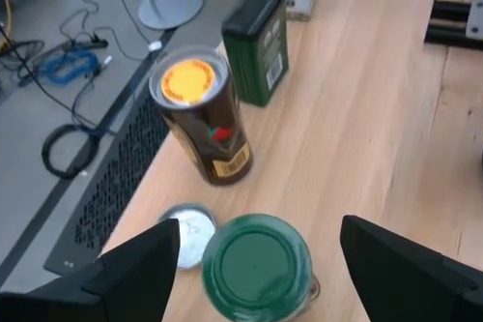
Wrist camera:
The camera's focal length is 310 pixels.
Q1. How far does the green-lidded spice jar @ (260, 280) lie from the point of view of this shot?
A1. About 12.3 cm from the camera.

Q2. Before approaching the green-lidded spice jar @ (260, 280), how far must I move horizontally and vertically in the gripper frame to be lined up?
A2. It's 0.1 cm to the left and 2.5 cm down in the gripper's frame.

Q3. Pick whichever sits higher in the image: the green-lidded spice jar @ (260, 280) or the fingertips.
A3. The fingertips are higher in the image.

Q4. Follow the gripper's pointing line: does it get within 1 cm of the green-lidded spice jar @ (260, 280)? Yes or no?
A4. No

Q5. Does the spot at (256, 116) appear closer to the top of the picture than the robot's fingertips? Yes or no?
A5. Yes.

